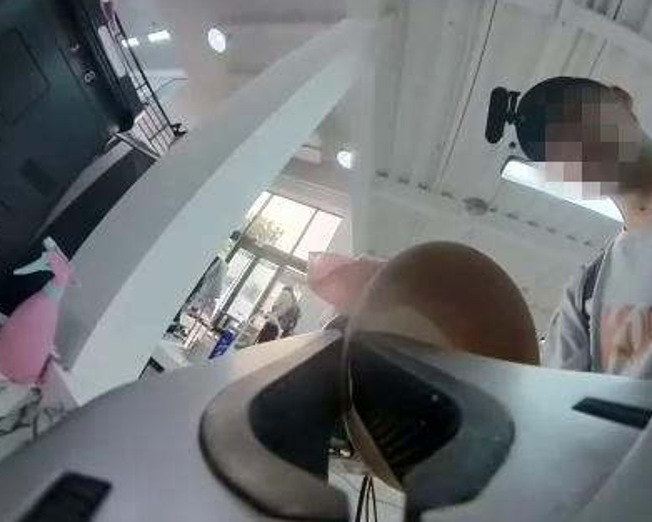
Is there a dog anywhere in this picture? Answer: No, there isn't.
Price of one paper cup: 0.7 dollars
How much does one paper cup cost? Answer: One paper cup costs 0.7 dollars.
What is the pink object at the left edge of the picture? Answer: A spray bottle.
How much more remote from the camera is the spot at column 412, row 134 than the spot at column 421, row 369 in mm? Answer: 1848 mm
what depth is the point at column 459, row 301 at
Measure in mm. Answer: 137 mm
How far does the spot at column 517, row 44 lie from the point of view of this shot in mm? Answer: 918 mm
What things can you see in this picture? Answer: I can see a brown round object held in a gripper, a pink spray bottle, a person with a blurred face, a dark screen-like panel, windows and ceiling lights.
